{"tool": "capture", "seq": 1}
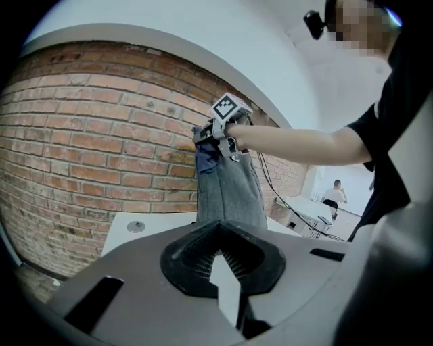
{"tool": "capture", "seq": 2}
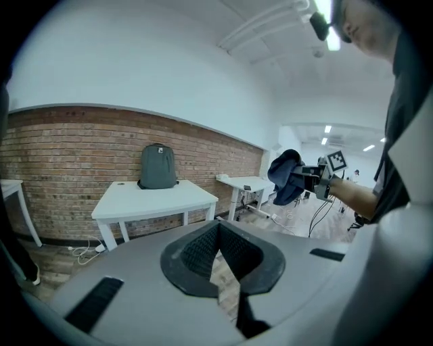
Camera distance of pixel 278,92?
The depth is 2.025 m.
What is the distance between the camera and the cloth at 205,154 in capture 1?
It's roughly 0.320 m from the lens.
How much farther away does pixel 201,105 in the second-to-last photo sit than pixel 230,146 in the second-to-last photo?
Just about 0.140 m.
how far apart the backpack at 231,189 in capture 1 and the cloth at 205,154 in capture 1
Approximately 0.138 m.
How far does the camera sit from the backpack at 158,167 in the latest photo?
The camera is 0.762 m from the backpack at 158,167 in the latest photo.
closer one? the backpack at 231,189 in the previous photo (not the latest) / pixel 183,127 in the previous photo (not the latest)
The backpack at 231,189 in the previous photo (not the latest) is nearer the lens.
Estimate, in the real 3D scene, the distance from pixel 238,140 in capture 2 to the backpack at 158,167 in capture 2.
I get 1.334 m.
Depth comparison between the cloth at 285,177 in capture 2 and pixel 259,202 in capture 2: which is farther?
Pixel 259,202 in capture 2 is the more distant one.
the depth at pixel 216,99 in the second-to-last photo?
Somewhere near 0.428 m.
